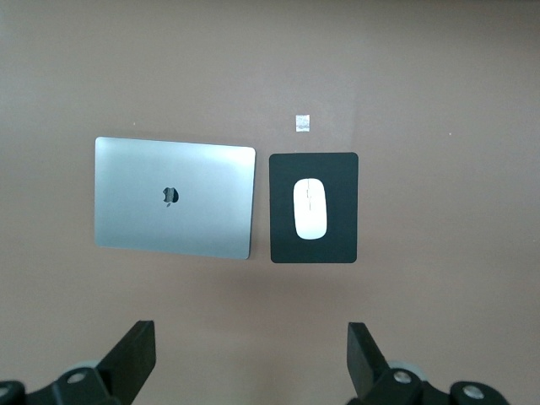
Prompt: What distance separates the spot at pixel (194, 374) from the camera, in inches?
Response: about 26.4 in

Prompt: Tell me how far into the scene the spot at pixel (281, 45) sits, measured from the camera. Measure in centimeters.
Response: about 58.0 cm

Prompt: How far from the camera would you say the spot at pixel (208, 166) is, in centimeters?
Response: about 60.5 cm

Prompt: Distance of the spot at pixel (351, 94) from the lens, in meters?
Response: about 0.583 m

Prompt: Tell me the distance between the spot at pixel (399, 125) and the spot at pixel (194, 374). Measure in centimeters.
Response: about 63.3 cm

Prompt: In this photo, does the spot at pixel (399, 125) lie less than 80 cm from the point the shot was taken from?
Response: yes

